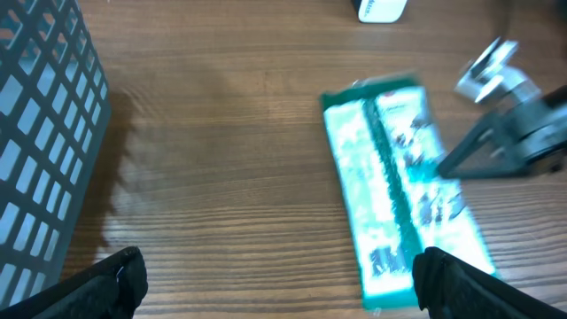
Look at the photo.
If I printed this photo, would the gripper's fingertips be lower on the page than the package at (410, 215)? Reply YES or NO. YES.
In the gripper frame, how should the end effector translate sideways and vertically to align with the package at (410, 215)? Right 14.2 cm; down 12.4 cm.
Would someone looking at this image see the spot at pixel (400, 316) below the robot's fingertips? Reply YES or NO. YES.
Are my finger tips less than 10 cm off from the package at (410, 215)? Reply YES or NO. NO.
